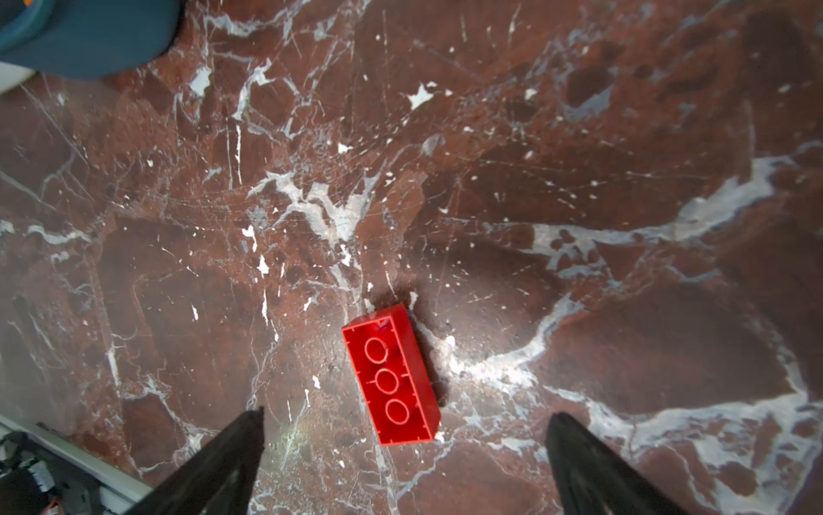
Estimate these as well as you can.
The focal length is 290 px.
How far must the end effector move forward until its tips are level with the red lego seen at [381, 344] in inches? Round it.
2 in
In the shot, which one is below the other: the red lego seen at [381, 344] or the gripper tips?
the gripper tips
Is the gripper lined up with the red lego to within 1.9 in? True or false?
true
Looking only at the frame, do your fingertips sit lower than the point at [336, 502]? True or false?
false
